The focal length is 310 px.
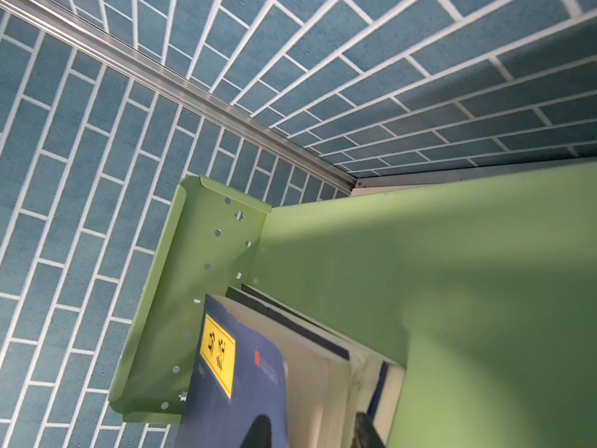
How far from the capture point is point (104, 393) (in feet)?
1.792

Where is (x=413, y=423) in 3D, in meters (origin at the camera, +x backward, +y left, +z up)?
(-0.110, -0.044, -0.071)

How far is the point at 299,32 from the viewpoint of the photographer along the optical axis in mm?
345

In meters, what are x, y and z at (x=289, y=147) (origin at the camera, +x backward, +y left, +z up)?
(-0.665, 0.016, 0.146)

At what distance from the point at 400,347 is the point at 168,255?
207mm

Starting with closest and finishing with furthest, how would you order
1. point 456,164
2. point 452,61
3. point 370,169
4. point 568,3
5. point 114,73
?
point 568,3, point 452,61, point 456,164, point 114,73, point 370,169

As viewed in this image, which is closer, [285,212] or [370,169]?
[285,212]

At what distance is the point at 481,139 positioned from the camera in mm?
400

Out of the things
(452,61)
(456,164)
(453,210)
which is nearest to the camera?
(453,210)

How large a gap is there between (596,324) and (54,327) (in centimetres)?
66.4

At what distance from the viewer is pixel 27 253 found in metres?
0.494

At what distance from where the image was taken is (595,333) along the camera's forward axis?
77 millimetres

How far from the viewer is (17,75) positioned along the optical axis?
0.488 metres

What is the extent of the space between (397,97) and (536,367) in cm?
35.3

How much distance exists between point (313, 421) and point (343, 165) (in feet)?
2.032

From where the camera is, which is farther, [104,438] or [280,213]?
[104,438]

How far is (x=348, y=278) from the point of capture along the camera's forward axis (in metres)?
0.170

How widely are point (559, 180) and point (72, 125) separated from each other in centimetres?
62.5

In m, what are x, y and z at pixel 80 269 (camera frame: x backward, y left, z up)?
(-0.526, 0.368, -0.075)

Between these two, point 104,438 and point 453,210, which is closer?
point 453,210

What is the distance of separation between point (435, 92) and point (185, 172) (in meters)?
0.442

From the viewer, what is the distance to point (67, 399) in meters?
0.522

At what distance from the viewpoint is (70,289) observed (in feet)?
1.704
